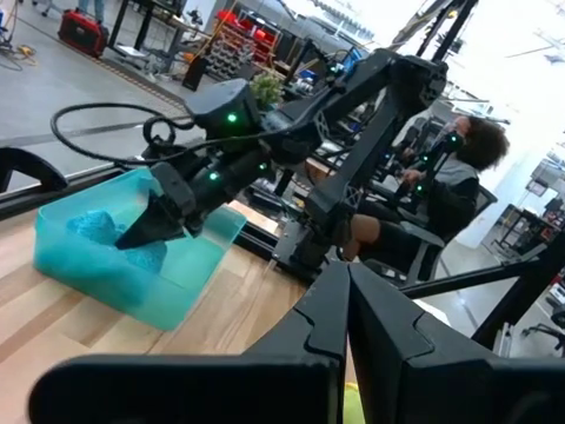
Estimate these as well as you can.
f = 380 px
(1) Roughly how far is point column 552, row 266 from point column 367, row 351 in the actual scene?
Solution: roughly 68.5 centimetres
(2) Roughly how far is point column 502, row 242 from point column 131, row 53 in the actual scene?
Solution: roughly 515.1 centimetres
(3) Roughly how far is point column 363, row 349 from point column 7, row 130 in the actual scene?
Solution: roughly 311.6 centimetres
(4) At what distance from the camera does point column 313, row 346 appear?
Solution: roughly 6.1 centimetres
(5) Which sits further from the lens, point column 552, row 266 or point column 131, row 53?
Solution: point column 131, row 53
